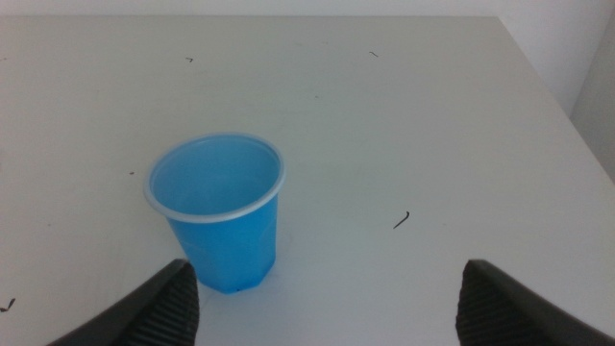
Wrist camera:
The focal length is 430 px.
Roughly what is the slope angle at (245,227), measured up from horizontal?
81 degrees
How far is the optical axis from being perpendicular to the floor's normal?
40 degrees
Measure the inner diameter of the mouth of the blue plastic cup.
2.5 inches
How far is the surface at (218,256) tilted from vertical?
10 degrees
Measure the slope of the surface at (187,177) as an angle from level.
82 degrees
